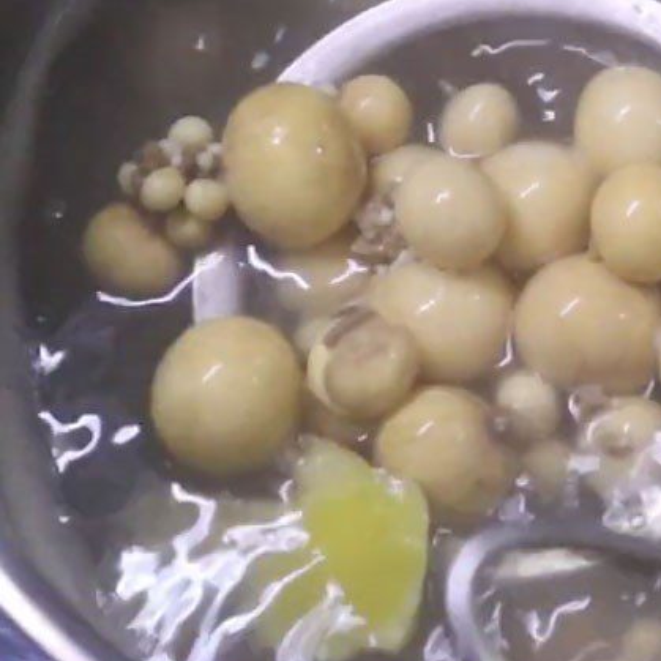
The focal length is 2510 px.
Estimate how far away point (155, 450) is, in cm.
41.7
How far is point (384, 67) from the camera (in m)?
0.453
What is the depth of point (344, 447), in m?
0.414
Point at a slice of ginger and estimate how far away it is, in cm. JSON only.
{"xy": [346, 562], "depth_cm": 40.2}
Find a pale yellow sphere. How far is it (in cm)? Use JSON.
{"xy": [292, 164], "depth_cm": 41.5}
